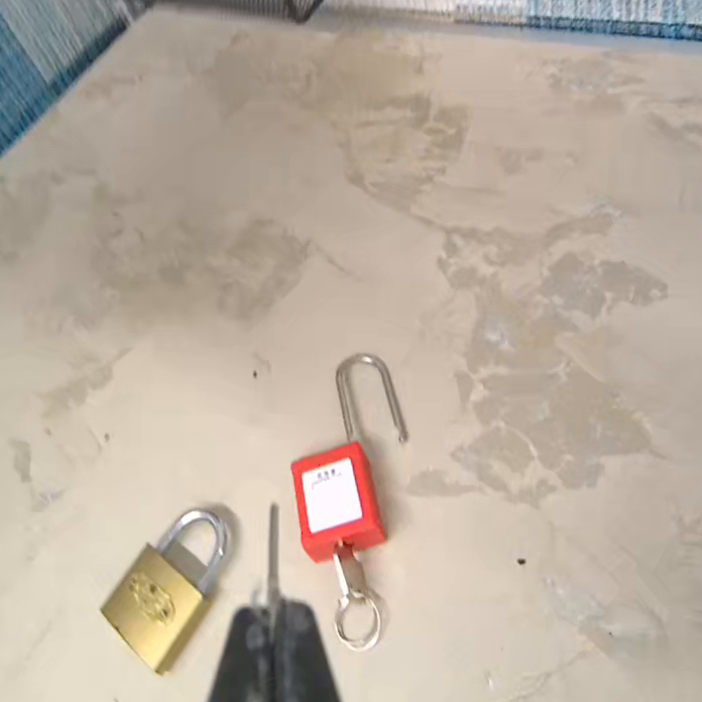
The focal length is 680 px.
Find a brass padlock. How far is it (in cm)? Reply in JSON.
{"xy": [156, 605], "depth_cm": 34.6}
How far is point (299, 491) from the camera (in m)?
0.35
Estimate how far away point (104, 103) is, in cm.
72.3
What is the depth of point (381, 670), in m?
0.31
